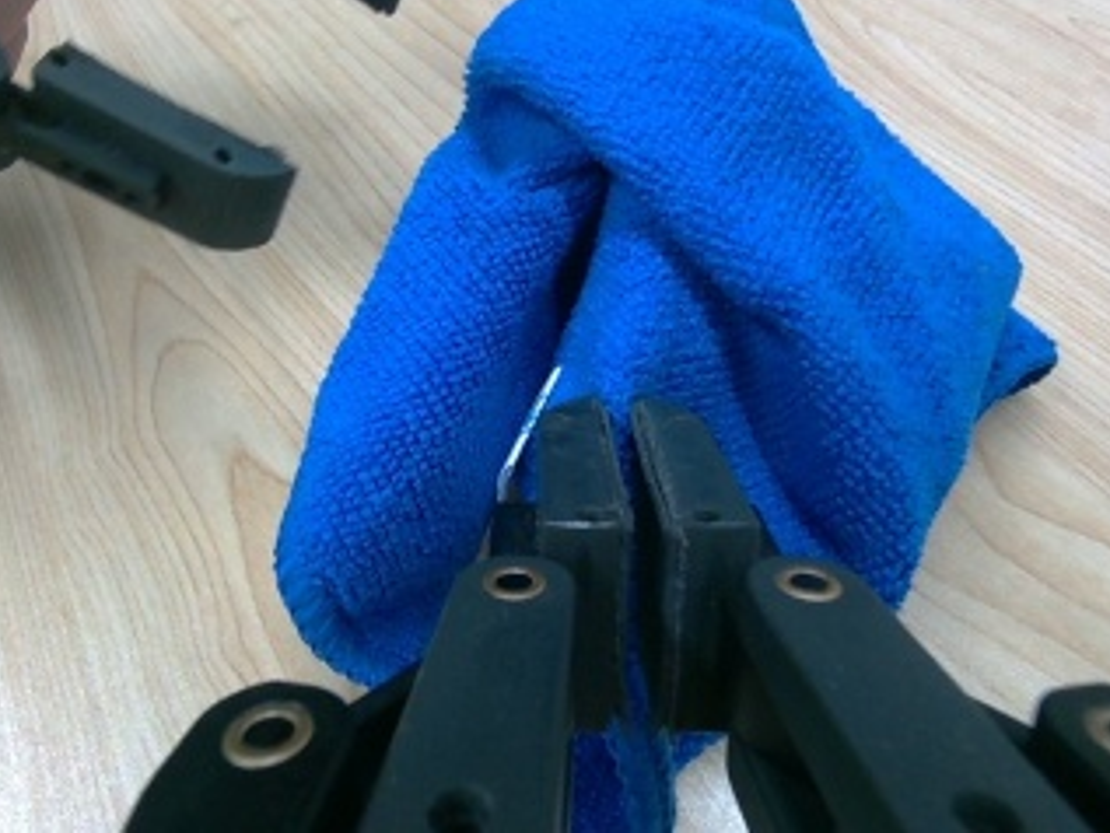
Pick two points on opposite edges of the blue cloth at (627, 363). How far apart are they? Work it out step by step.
Real size ≈ 9.1 cm
Endpoints: (386, 253), (937, 505)
Apparent size = sqrt((937 - 386)^2 + (505 - 253)^2) = 606 px
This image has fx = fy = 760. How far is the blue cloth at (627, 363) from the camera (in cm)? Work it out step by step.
Depth = focal length * real size / apparent size = 760 * 9.1 / 606 = 11.4 cm
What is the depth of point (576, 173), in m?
0.119
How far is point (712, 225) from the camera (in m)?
0.119
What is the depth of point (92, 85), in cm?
12.6
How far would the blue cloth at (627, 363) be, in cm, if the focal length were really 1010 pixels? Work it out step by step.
Depth = focal length * real size / apparent size = 1010 * 9.1 / 606 = 15.2 cm
